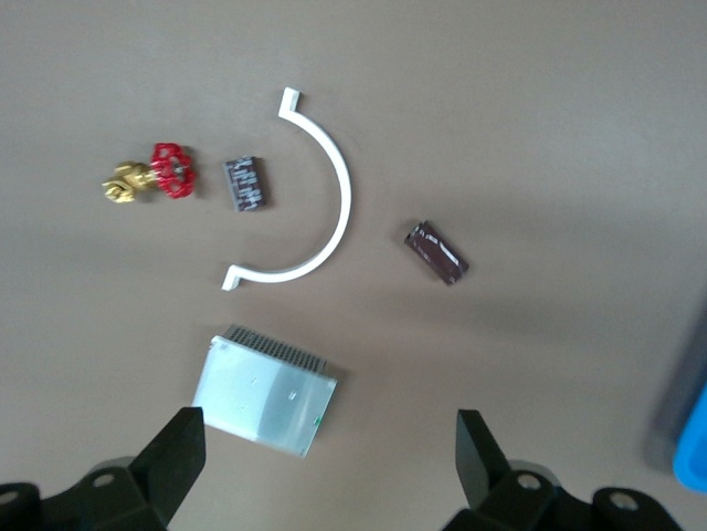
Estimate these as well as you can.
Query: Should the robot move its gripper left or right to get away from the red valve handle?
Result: Right.
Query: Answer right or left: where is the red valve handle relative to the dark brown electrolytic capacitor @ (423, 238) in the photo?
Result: Left.
